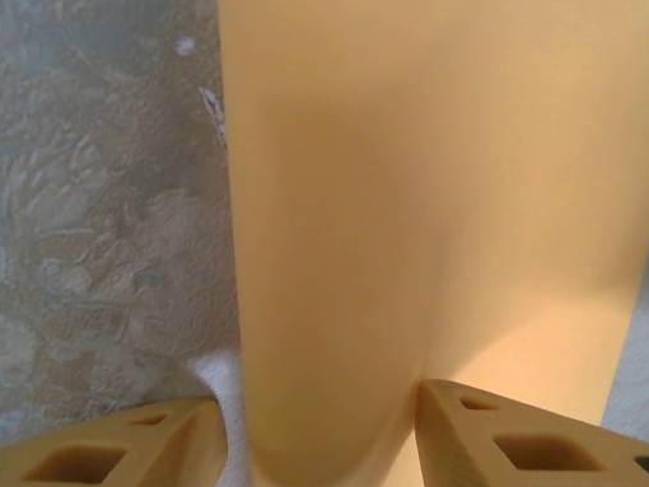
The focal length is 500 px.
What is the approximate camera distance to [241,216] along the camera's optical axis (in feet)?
0.215

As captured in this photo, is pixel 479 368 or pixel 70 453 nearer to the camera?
pixel 70 453

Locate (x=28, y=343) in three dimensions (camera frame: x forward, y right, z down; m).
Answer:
(0.066, -0.040, 0.014)

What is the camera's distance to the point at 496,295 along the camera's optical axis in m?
0.088

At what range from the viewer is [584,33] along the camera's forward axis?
69 millimetres

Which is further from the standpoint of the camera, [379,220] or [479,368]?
[479,368]

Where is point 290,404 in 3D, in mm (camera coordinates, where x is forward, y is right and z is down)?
(82, -6, 26)

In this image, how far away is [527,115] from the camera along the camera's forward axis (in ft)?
0.238

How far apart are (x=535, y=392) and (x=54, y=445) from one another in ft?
0.296

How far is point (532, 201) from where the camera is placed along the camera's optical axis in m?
0.081

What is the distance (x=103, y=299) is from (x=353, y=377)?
0.134ft

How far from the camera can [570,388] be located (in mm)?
110

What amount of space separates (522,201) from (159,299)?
0.057 meters

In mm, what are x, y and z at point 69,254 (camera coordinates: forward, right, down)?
(62, -33, 1)

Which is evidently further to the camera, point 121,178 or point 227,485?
point 227,485

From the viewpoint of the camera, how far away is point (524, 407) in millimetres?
80

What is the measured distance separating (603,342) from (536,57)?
0.066 meters

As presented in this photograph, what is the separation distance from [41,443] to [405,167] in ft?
0.212

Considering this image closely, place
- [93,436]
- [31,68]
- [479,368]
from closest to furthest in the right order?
[31,68], [93,436], [479,368]

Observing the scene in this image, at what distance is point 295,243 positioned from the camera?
0.068 meters

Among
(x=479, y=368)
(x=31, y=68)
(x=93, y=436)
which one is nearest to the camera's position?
(x=31, y=68)

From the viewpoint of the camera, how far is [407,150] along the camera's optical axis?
6.8 cm

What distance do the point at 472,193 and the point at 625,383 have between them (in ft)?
0.224
